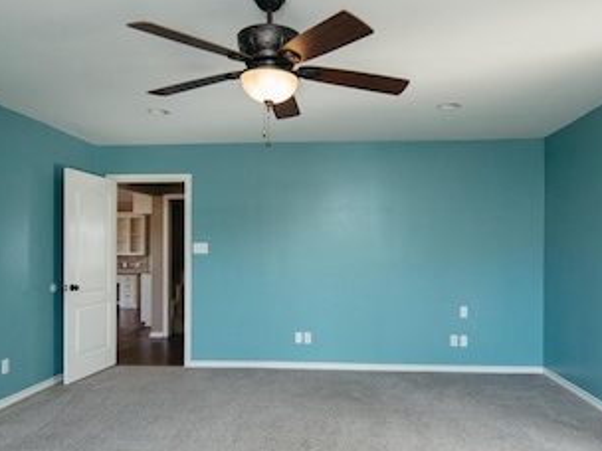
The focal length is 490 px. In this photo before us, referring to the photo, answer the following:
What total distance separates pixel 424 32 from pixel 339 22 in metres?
1.04

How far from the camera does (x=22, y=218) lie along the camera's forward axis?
4.02m

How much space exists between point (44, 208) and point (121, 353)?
235 cm

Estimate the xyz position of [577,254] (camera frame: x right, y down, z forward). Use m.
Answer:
(2.42, 0.29, 4.72)

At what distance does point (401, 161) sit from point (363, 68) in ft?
7.79

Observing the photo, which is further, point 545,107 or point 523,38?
point 545,107

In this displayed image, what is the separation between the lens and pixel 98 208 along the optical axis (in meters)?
4.90

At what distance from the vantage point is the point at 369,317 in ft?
17.5

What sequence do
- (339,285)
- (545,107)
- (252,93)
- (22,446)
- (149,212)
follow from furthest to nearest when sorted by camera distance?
(149,212), (339,285), (545,107), (22,446), (252,93)

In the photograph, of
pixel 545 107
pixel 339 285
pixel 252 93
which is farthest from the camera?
pixel 339 285

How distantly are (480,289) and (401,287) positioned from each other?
81 cm

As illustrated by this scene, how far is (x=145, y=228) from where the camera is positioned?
826 centimetres

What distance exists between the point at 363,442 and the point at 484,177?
3294 mm

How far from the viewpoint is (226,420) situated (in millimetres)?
3576

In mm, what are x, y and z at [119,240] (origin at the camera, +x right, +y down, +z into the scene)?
(-3295, 293, 8455)

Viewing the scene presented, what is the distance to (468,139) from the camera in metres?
5.46

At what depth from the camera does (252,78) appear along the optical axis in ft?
7.35

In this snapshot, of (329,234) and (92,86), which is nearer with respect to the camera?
(92,86)

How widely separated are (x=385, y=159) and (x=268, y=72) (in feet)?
11.2

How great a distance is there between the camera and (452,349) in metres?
5.36

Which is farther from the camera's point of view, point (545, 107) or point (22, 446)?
point (545, 107)

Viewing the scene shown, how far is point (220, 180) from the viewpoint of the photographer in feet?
17.7

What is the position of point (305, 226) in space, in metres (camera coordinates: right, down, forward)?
(0.01, 0.04, 5.40)
